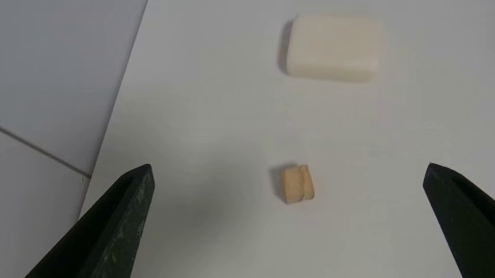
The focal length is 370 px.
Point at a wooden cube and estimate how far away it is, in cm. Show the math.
Pixel: (296, 182)
Edges: (293, 167), (301, 201)
Size in pixels = sqrt((301 - 293)^2 + (201 - 167)^2) = 35 px
True size: about 3.0 cm
Distance from the camera = focal length * true size / size in pixels = 370 * 3.0 / 35 = 31.7 cm
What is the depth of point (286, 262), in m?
0.320
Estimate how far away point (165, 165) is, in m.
0.359
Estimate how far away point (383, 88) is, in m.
0.352
